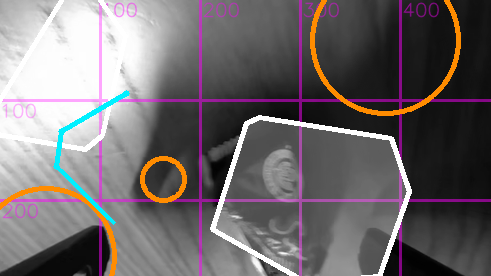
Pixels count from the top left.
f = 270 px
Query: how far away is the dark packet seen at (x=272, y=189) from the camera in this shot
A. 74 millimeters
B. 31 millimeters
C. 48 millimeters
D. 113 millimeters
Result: A
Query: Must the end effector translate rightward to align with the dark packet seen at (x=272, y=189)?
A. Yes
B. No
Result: A
